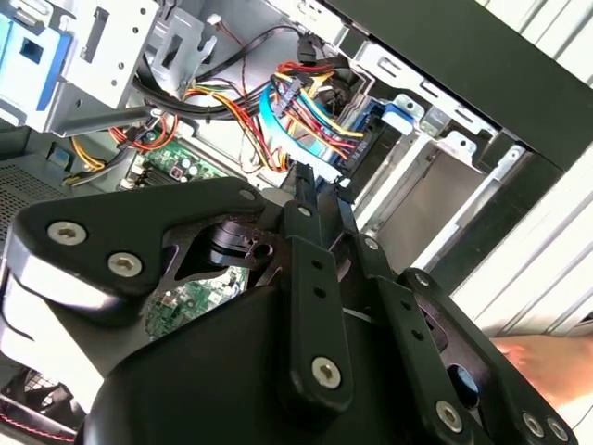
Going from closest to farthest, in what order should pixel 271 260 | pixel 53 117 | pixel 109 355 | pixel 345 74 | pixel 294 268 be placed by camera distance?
pixel 109 355
pixel 294 268
pixel 271 260
pixel 53 117
pixel 345 74

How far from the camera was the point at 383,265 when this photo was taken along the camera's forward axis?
0.395 ft

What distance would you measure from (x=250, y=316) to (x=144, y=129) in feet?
1.04

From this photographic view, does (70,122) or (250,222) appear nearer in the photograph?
(250,222)

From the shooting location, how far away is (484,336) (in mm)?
105

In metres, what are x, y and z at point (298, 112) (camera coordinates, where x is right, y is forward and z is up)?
(0.002, 0.191, 0.056)

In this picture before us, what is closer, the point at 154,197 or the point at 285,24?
the point at 154,197

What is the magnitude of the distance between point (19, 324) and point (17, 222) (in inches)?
0.88

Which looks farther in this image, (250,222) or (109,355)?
(250,222)

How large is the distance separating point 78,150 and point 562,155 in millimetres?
351

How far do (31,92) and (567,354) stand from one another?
0.53 m

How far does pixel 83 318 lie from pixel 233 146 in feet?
1.04

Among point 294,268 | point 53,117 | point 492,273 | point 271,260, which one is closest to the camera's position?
point 294,268

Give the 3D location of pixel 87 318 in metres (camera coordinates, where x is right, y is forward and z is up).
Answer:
(-0.038, 0.066, -0.018)

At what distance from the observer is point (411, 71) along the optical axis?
181 mm

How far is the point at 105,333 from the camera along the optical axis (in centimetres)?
6.6

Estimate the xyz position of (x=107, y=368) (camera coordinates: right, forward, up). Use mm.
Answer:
(-32, 61, -25)

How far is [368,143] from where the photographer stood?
0.21m

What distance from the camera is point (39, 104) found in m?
0.20

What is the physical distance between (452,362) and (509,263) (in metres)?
0.35

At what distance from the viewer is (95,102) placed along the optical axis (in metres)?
0.25

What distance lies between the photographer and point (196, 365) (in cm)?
6.2

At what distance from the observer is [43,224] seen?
0.07 m
